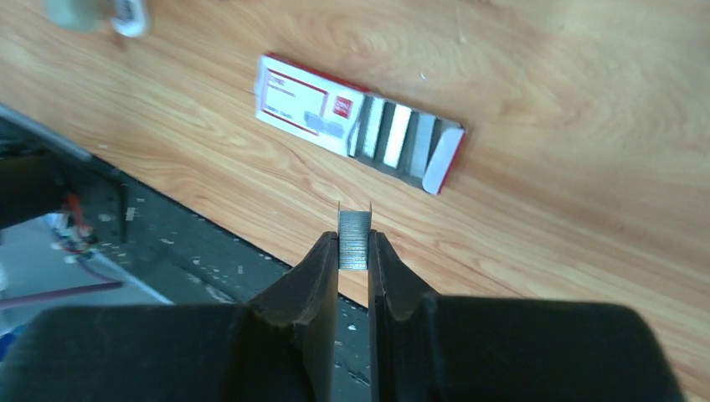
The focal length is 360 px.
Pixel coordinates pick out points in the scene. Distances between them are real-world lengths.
As the crow flies, point (321,309) to point (155,83) is 262 mm.
By my estimate, point (155,83) is 270 mm from the camera.
Looking through the camera, point (354,276) is about 253 mm away.
